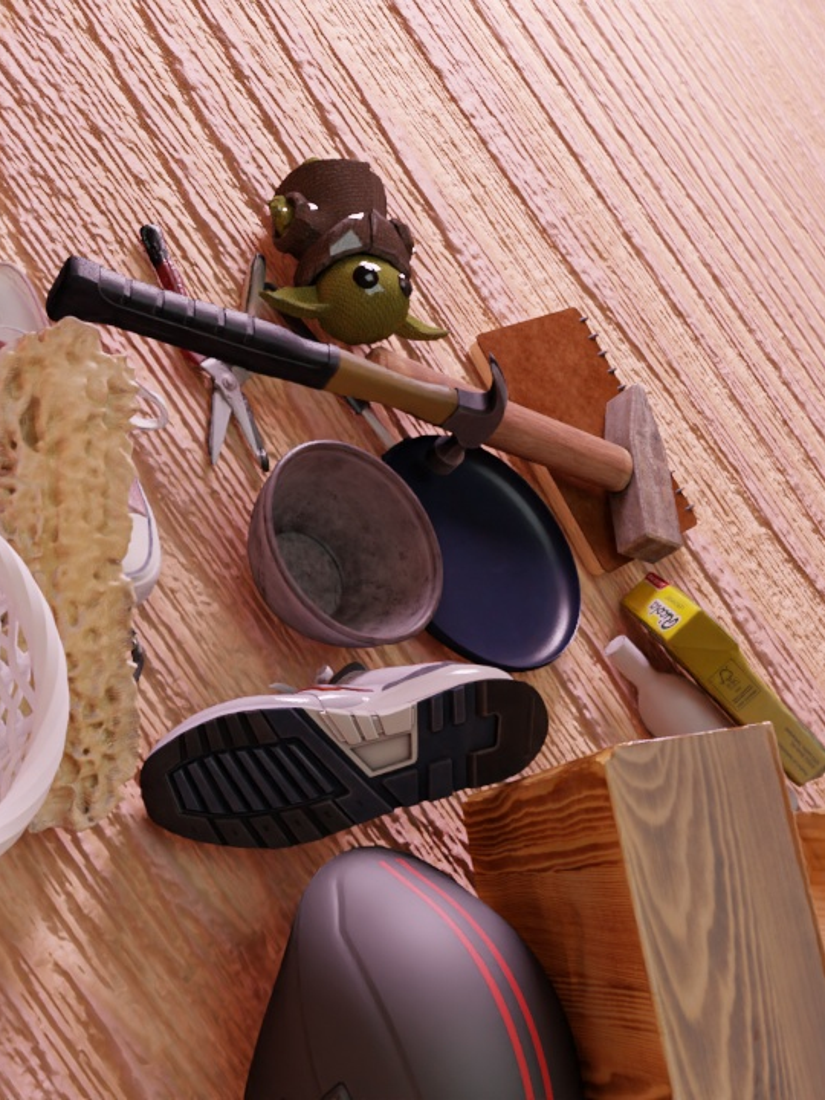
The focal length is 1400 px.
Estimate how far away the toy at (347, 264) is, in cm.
106.3
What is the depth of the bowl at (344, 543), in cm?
93.3
